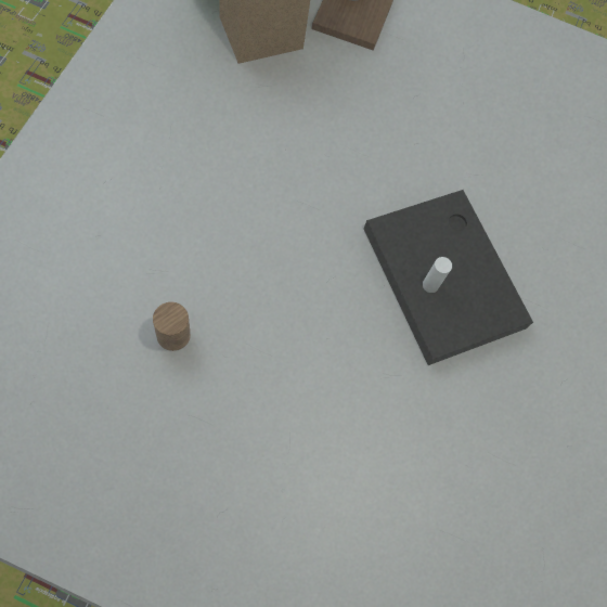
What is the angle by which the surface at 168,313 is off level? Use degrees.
0 degrees.
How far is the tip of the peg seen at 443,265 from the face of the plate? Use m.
0.039 meters.
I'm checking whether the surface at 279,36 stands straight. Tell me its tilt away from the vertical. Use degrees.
0 degrees.
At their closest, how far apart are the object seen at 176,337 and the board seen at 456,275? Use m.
0.167 meters.
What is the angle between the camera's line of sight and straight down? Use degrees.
23 degrees.
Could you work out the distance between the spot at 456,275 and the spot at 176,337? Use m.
0.232 meters.
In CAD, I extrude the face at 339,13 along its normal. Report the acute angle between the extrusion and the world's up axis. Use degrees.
0 degrees.
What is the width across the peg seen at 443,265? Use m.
0.013 meters.
